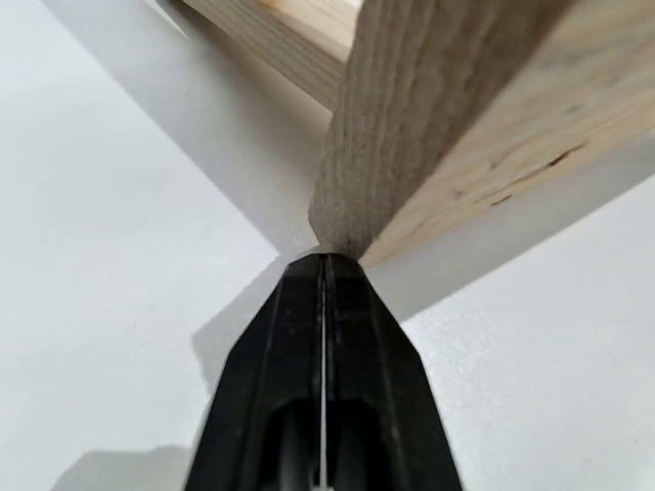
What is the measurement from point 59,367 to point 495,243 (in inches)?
5.77

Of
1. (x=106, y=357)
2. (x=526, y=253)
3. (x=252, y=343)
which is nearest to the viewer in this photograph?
(x=252, y=343)

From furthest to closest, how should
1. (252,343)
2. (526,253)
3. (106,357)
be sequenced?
(526,253)
(106,357)
(252,343)

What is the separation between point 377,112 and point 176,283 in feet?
0.255

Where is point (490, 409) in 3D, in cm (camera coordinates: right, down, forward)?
(4.9, 4.6, 9.1)

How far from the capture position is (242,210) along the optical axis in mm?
113

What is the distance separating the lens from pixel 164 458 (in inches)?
3.01

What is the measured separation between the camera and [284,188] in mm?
121

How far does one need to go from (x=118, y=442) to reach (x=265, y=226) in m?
0.073

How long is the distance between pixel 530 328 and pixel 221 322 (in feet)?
0.335

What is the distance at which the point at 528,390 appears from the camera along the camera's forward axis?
9.6 cm

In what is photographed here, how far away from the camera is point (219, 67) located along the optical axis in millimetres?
153

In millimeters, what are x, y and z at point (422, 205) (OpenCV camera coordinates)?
(20, -10, 65)

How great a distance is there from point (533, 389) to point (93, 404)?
0.126 m

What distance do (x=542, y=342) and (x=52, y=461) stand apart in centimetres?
14.3

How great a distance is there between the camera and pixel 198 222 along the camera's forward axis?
4.27 inches

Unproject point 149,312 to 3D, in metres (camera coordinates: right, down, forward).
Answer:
(-0.052, 0.017, 0.092)

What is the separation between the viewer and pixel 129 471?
0.074 m

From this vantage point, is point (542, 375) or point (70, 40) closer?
point (542, 375)

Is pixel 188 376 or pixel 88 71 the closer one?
pixel 188 376

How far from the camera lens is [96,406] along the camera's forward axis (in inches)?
3.15

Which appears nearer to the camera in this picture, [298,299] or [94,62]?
[298,299]

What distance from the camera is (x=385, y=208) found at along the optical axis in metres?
0.065
